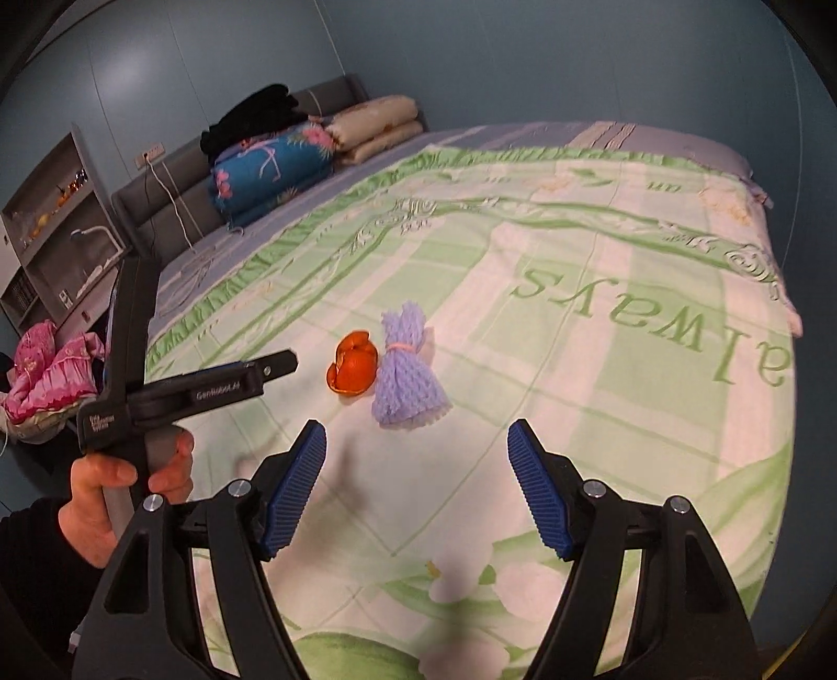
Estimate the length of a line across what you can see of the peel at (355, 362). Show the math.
True size: about 6.9 cm
Opposite edges: (342, 395), (368, 332)
Size in pixels = sqrt((368 - 342)^2 + (395 - 332)^2) = 68 px
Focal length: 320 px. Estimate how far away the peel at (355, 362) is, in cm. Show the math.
Distance = focal length * true size / size in pixels = 320 * 6.9 / 68 = 32.5 cm
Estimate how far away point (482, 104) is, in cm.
136.0
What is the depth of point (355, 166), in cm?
144.5
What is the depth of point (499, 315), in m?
0.331
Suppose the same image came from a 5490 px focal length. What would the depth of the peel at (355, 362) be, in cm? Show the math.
Distance = focal length * true size / size in pixels = 5490 * 6.9 / 68 = 557.1 cm
